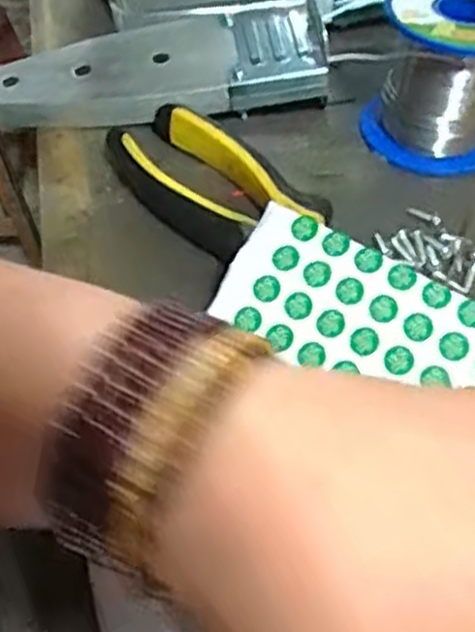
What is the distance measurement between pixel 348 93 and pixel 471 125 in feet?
0.230

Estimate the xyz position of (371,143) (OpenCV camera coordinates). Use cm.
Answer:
(6.3, -8.1, 35.0)

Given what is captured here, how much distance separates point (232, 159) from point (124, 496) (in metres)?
0.212

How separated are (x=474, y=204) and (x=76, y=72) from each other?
193 millimetres

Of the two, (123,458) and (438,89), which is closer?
(123,458)

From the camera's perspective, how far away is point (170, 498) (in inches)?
5.20

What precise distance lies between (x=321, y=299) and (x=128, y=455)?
0.454 feet

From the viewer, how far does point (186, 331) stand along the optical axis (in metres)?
0.154

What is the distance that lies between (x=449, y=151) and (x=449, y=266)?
0.072 m

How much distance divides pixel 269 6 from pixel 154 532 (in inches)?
12.53

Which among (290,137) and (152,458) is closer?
(152,458)

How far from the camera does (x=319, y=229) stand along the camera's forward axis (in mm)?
268

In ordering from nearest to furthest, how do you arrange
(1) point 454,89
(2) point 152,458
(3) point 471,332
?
(2) point 152,458, (3) point 471,332, (1) point 454,89

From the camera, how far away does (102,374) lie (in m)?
0.141

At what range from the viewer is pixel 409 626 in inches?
5.00

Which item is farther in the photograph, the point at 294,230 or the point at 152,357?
the point at 294,230

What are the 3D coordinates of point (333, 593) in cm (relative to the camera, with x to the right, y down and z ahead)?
(1.6, 4.5, 12.6)

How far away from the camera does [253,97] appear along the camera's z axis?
343 mm

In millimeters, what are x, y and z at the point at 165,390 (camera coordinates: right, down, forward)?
(-13, 14, 139)

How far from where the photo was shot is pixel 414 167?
0.341m

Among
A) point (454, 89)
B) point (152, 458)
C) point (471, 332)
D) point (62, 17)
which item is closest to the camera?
point (152, 458)

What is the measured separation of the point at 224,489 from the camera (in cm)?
13.0

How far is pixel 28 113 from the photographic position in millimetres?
345
